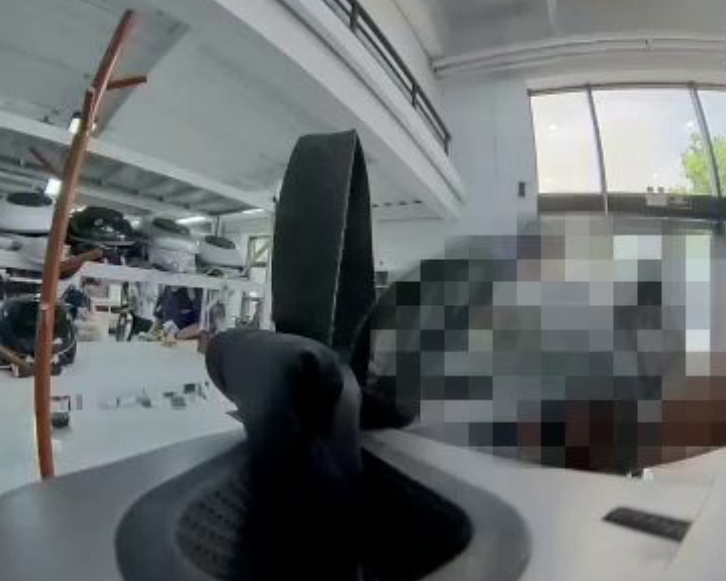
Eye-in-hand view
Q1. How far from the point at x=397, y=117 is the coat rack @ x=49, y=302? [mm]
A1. Roughly 2829 millimeters.

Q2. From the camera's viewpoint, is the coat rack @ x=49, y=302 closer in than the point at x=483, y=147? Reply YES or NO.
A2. YES.

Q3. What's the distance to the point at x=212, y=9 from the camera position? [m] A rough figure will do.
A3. Roughly 1.02 meters.

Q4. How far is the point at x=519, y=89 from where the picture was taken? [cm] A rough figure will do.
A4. Roughly 435 centimeters.

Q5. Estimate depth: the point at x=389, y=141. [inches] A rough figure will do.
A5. Roughly 98 inches.

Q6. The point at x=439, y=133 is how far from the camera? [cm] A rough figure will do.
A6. Roughly 439 centimeters.

